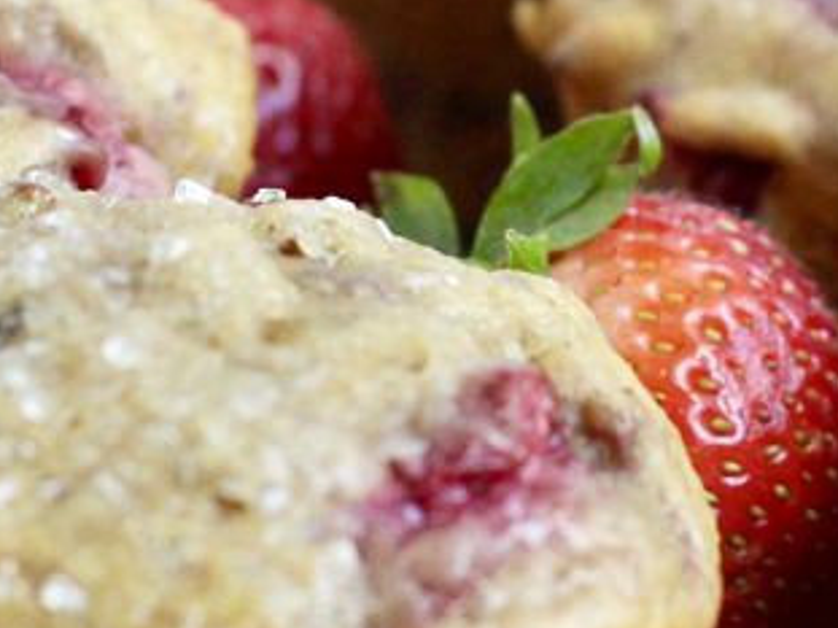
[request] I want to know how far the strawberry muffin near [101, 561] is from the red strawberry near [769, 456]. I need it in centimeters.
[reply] 7.3 centimeters.
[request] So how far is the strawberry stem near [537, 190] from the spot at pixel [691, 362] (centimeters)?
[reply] 1.9 centimeters.
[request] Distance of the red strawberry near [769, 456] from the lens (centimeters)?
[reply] 39.0 centimeters.
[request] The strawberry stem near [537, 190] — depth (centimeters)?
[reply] 40.0 centimeters.
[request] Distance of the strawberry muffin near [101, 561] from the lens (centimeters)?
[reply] 33.5 centimeters.
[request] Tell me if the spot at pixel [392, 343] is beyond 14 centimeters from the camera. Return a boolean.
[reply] True
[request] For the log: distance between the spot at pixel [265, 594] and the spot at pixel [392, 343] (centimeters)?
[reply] 2.3 centimeters.
